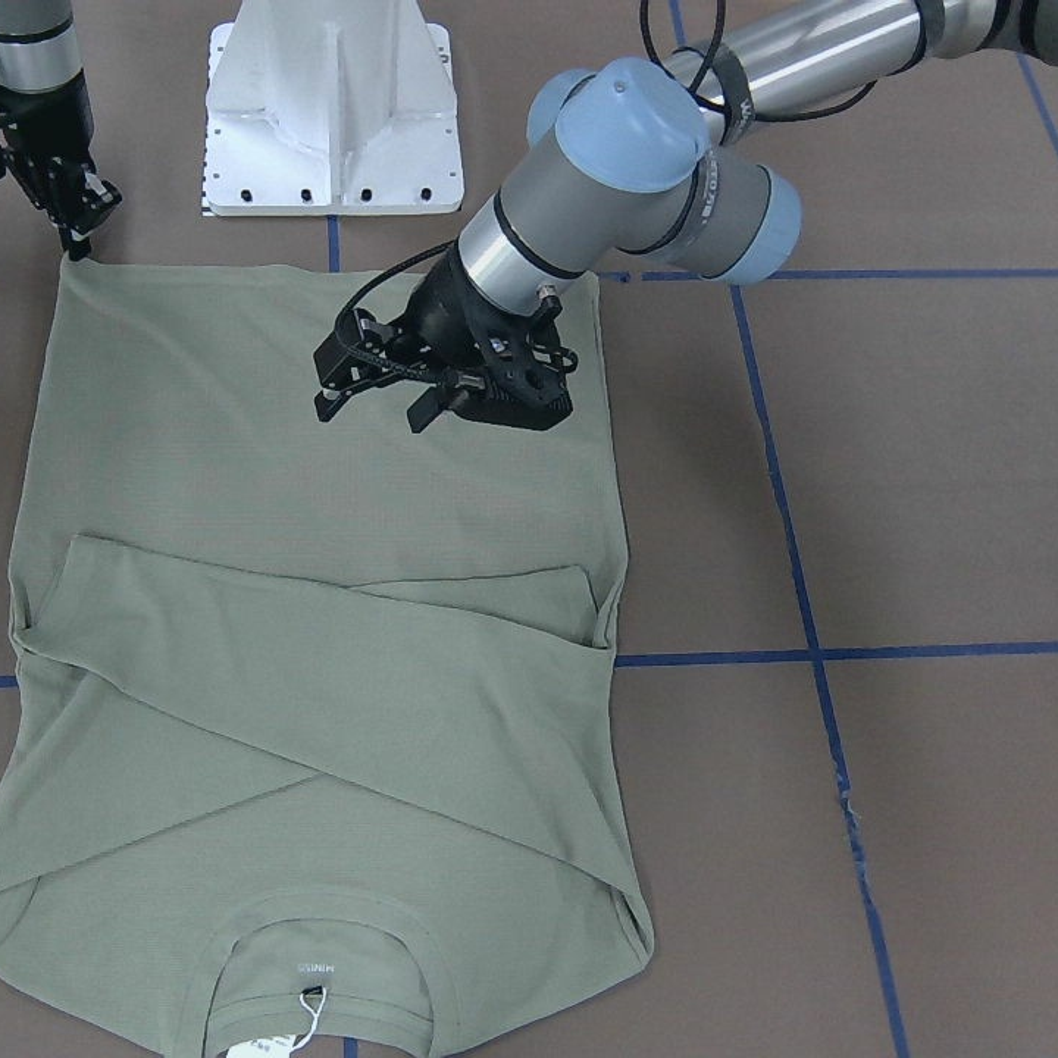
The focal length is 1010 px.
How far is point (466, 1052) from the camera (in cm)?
71.8
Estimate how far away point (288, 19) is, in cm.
91.2
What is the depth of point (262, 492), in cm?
89.5
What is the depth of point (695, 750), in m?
0.818
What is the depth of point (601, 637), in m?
0.840
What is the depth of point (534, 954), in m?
0.749
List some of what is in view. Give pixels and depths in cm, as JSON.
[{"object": "white shirt price tag", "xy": [269, 1045], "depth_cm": 71.5}]
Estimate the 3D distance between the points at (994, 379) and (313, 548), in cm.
67.9
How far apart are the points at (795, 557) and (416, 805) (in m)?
0.401
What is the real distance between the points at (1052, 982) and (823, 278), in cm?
65.4
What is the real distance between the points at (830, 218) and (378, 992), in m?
0.876
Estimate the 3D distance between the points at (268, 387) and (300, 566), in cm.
18.4
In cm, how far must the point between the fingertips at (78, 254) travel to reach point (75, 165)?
12.4
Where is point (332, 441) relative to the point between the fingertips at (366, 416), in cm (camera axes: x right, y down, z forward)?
-3.6, 0.8, 12.7
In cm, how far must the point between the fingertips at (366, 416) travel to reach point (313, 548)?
14.4
